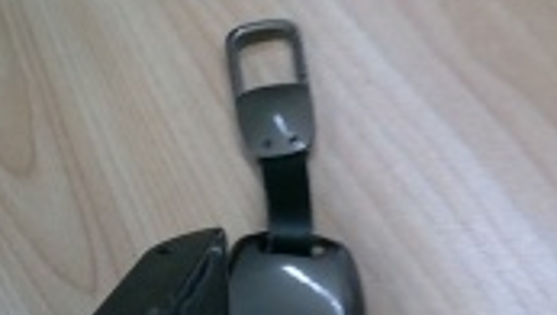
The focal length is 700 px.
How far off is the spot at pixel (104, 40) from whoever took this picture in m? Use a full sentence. In this image, the depth of the spot at pixel (104, 40) is roughly 0.215 m.
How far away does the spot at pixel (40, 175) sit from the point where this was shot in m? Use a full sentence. The photo places the spot at pixel (40, 175) at a depth of 0.202 m.
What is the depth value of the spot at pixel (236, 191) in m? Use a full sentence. The spot at pixel (236, 191) lies at roughly 0.191 m from the camera.
